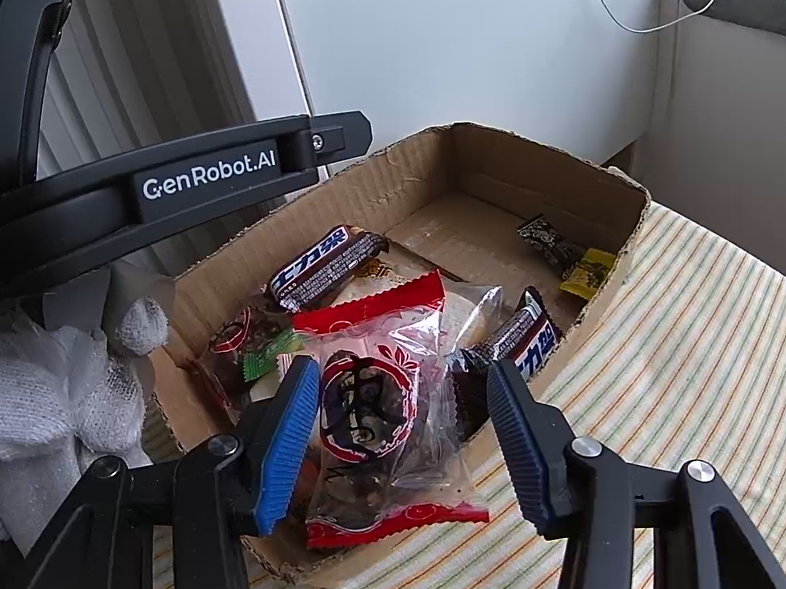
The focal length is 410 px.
Edge to edge, the dark snack @ (322, 271) spans 0.028 metres.
The longest side of the dark snack @ (322, 271) is approximately 0.060 metres.
Between the box and the striped cloth, the one that comes first in depth is the striped cloth.
